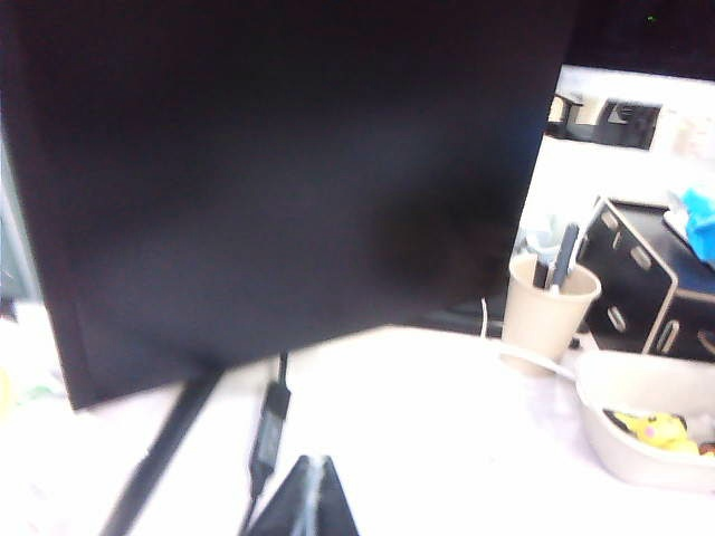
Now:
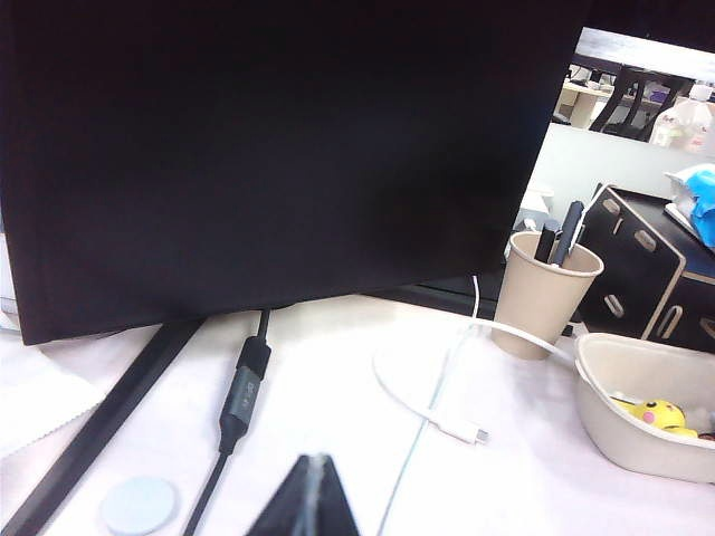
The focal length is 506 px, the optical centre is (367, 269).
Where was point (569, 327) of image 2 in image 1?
[575, 341]
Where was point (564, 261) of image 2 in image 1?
[564, 281]
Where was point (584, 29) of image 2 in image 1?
[563, 67]
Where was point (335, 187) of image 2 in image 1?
[338, 242]
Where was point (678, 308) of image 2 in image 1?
[675, 324]
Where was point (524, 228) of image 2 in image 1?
[525, 245]
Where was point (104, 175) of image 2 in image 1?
[131, 263]
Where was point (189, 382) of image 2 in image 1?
[220, 428]
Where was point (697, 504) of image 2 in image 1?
[699, 513]
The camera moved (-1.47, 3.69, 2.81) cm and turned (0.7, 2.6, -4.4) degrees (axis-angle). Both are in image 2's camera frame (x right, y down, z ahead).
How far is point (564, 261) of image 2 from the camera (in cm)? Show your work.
Same point in image 1: (564, 281)
Lens distortion: small
Corrected for the turn = (564, 281) rotated by (-0.7, -2.6, 4.4) degrees = (536, 301)
Shift in y = 301 − 261 = 40 px
Pixels from centre = 301 − 269 = 32 px
Depth = (focal length × move down − pixels from centre × move ahead) ÷ shift = (506 × 3.69 − 32 × 2.81) ÷ 40 = (1867.14 − 89.92) ÷ 40 = 1777.22 ÷ 40 = 44.4 cm
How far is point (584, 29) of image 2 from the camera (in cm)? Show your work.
Same point in image 1: (563, 67)
Lens distortion: small
Corrected for the turn = (563, 67) rotated by (-0.7, -2.6, 4.4) degrees = (550, 92)
Shift in y = 92 − 29 = 63 px
Pixels from centre = 92 − 269 = -177 px
Depth = (focal length × move down − pixels from centre × move ahead) ÷ shift = (506 × 3.69 − (-177) × 2.81) ÷ 63 = (1867.14 − (-497.37)) ÷ 63 = 2364.51 ÷ 63 = 37.5 cm
